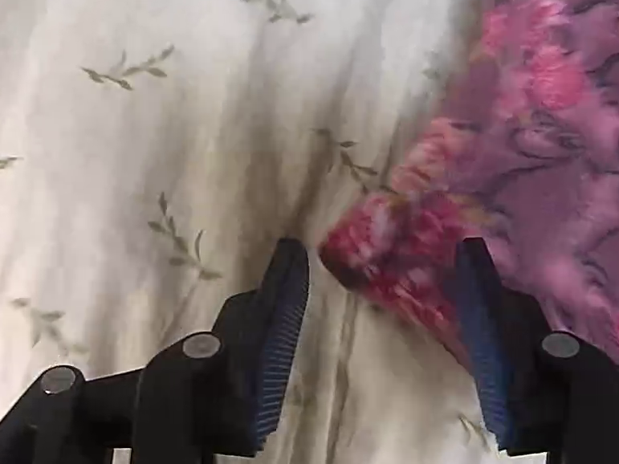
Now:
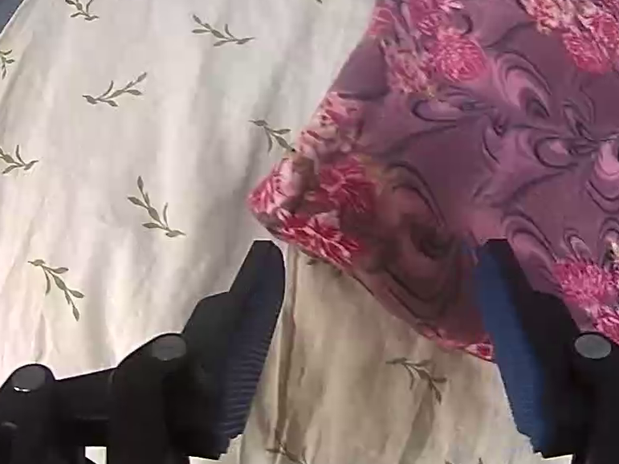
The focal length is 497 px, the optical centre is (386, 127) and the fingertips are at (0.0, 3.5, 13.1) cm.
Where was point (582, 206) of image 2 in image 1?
out of view
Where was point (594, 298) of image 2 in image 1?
out of view
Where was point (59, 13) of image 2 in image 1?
out of view
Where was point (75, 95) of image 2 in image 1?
[70, 67]
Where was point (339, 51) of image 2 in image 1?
[415, 49]
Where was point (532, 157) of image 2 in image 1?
[616, 206]
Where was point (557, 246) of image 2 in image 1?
out of view
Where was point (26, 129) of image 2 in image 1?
[0, 111]
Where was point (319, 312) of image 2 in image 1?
[377, 367]
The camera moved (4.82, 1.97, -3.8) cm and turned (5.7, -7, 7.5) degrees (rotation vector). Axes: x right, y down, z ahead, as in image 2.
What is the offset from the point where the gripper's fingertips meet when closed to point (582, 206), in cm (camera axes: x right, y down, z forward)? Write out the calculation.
Same point in image 1: out of view, so can't triangulate
Depth ≈ 18.6 cm
Right of the camera ≈ 7.9 cm
Down from the camera ≈ 3.2 cm
Offset = (right, down, depth) - fingertips = (7.9, 3.2, 18.6) - (0.0, 3.5, 13.1) = (7.9, -0.3, 5.5) cm
Between the fingers? no
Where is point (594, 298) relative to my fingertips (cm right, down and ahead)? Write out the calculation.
Same point in image 1: out of view, so can't triangulate
Depth ≈ 17.8 cm
Right of the camera ≈ 8.3 cm
Down from the camera ≈ 6.8 cm
Offset = (right, down, depth) - fingertips = (8.3, 6.8, 17.8) - (0.0, 3.5, 13.1) = (8.3, 3.3, 4.7) cm
Between the fingers? no
